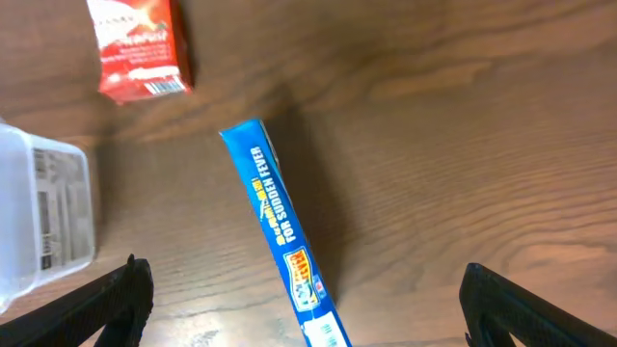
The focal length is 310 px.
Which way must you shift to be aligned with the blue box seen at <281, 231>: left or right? left
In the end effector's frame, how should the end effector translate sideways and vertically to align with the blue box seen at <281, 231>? left: 0.01 m; down: 0.04 m
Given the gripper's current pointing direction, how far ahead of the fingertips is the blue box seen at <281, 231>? about 0.08 m
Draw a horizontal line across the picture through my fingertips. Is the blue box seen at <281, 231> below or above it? above
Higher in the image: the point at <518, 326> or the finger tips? the finger tips
